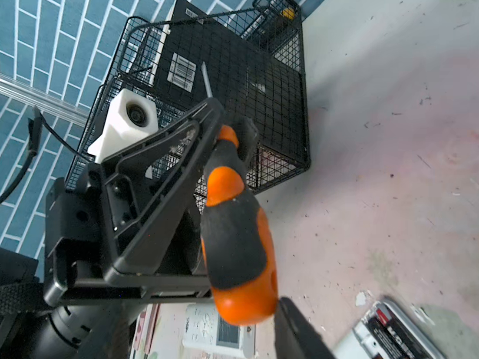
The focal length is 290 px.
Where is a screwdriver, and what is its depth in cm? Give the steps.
Location: (237, 241)
Endpoints: (221, 128), (248, 324)
Apparent span = sqrt((248 - 221)**2 + (324 - 128)**2) = 198 px
Physical span ~ 7.7 cm
Distance = focal length * physical span / apparent span = 290 * 7.7 / 198 = 11.3 cm
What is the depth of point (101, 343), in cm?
7.4
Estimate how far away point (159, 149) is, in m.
0.15
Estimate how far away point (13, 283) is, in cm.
16.2
